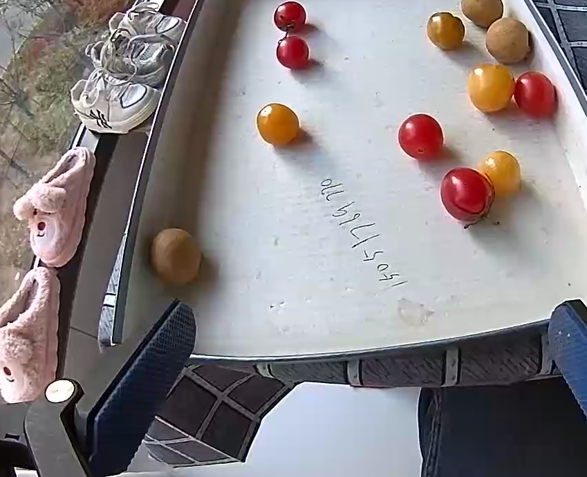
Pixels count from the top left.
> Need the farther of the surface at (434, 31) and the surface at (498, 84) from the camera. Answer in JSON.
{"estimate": "surface at (434, 31)"}
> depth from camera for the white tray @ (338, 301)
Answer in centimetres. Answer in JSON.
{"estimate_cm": 17.6}
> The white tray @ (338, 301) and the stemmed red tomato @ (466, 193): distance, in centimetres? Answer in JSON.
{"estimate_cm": 6.8}
